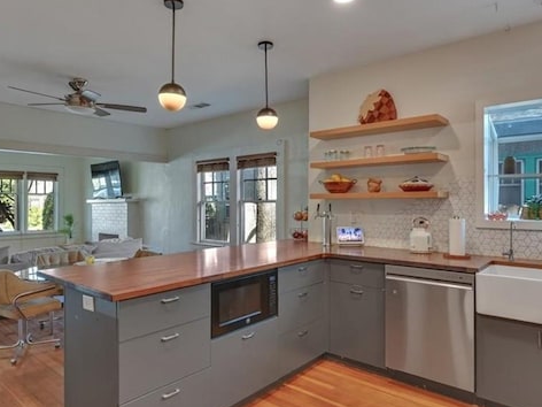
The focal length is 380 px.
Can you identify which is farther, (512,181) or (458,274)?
(512,181)

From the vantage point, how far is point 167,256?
306 cm

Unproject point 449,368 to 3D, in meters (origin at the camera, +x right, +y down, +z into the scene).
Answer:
(1.27, 1.17, 2.68)

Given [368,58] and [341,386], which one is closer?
[341,386]

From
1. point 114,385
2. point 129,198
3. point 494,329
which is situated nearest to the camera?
point 114,385

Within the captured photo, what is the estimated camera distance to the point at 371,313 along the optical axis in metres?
3.06

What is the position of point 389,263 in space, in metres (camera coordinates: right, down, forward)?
(0.92, 0.47, 2.93)

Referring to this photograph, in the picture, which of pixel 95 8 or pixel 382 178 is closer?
pixel 95 8

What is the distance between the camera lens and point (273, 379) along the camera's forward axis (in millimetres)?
2781

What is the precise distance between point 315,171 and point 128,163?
5.09 m

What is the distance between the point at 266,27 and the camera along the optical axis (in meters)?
2.98

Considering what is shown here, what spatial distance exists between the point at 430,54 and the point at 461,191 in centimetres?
124

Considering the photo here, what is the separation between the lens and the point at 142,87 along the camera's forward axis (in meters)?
4.60

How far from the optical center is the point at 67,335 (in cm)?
226

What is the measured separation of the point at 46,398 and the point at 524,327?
3.29 m

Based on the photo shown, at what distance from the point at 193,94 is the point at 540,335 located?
14.0 ft

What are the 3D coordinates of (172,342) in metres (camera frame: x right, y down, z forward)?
(-0.54, 0.77, 2.11)

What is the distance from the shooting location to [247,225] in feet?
19.1

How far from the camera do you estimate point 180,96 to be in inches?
101

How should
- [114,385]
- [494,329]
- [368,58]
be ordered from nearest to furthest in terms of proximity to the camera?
[114,385]
[494,329]
[368,58]

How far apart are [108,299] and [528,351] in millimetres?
2526

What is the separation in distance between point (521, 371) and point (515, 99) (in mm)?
1976

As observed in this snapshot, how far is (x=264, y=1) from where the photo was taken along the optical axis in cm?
260
